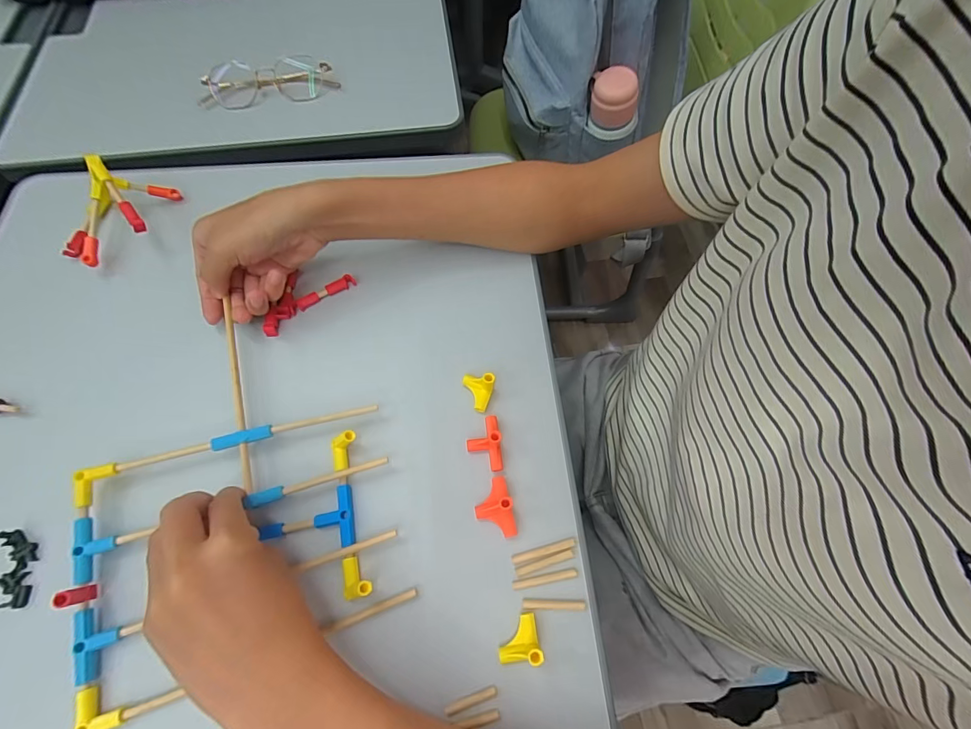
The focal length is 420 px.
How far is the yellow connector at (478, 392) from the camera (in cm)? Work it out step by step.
Edge pixels: (483, 373), (483, 413)
True span ≈ 3.2 cm
Span in the image = 413 − 373 = 40 px
Distance from the camera = focal length × true span / span in the image = 420 × 3.2 / 40 = 33.6 cm
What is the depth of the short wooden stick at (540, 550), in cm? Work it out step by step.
Edge pixels: (511, 560), (576, 541)
True span ≈ 4.7 cm
Span in the image = √((576 − 511)² + (560 − 541)²) = 68 px
Distance from the camera = focal length × true span / span in the image = 420 × 4.7 / 68 = 29.0 cm
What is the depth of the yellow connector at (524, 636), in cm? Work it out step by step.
Edge pixels: (531, 612), (532, 666)
True span ≈ 3.4 cm
Span in the image = √((532 − 531)² + (666 − 612)²) = 54 px
Distance from the camera = focal length × true span / span in the image = 420 × 3.4 / 54 = 26.4 cm
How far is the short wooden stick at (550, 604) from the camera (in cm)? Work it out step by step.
Edge pixels: (521, 605), (586, 605)
True span ≈ 4.4 cm
Span in the image = 586 − 521 = 65 px
Distance from the camera = focal length × true span / span in the image = 420 × 4.4 / 65 = 28.4 cm
